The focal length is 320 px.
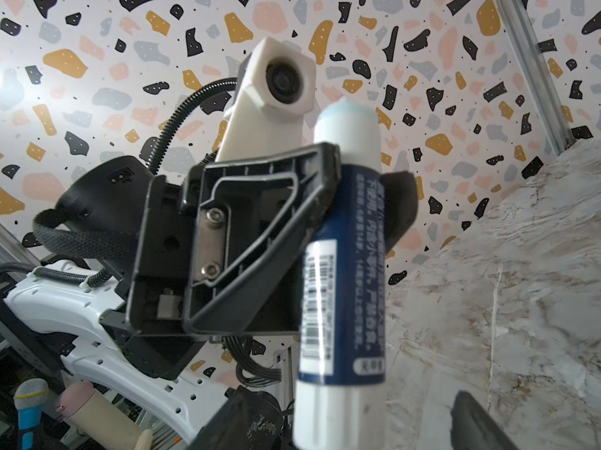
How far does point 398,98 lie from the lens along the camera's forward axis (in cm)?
64.4

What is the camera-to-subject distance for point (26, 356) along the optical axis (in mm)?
403

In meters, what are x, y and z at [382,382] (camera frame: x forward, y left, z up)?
(0.080, -0.022, -0.038)

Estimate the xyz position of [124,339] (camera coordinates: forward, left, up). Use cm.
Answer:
(27.1, 13.4, -8.3)

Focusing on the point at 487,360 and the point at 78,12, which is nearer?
the point at 487,360

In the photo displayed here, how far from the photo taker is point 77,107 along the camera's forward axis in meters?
0.633

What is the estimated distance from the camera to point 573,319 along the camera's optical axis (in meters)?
0.330

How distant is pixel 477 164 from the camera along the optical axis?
0.672 metres

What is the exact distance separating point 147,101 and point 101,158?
130mm

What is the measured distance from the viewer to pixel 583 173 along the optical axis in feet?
1.668

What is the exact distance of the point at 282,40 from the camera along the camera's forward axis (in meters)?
0.625

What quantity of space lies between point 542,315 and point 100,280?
49.4 cm

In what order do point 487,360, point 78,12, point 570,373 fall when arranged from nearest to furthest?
point 570,373 → point 487,360 → point 78,12

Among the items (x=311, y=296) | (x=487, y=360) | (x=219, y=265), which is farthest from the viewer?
(x=487, y=360)

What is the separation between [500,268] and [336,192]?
0.499m

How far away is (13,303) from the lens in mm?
361

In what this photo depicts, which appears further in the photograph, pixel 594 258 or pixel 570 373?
pixel 594 258

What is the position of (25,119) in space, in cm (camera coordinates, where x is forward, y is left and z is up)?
(63.2, 46.6, 17.0)

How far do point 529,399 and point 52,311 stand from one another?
47.8cm

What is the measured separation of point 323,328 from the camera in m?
0.083

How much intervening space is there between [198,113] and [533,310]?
0.640 m

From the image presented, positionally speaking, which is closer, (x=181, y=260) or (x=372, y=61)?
(x=181, y=260)

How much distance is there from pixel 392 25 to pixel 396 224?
65.8 cm
